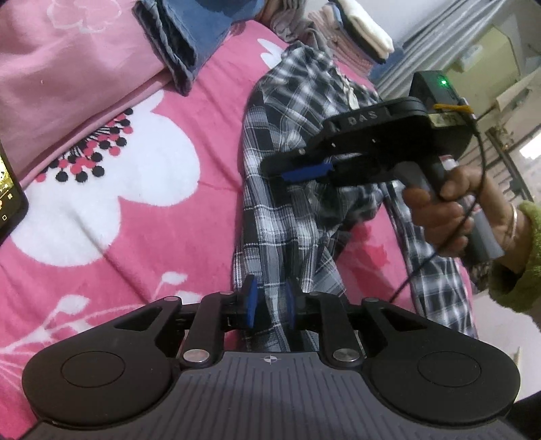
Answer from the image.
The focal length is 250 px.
Distance from the spot at pixel (340, 351) to the plaid shirt near (291, 190)? In inches, please. Just the number.
7.7
How long would a straight line from the spot at pixel (368, 334) to the bed near (135, 220) be? In inches, please. Just the number.
6.1
The bed near (135, 220) — depth? In inches, please. Just the number.
6.2
depth check: the spot at pixel (175, 83) vs the spot at pixel (368, 334), which is farther
spot at pixel (175, 83)
From the camera, how far is the spot at pixel (273, 149)? In inches, please. Just the number.
10.3
Tell me how far into the scene the plaid shirt near (291, 190) sits, measured from the camera. In inches, please. Just the number.
9.6
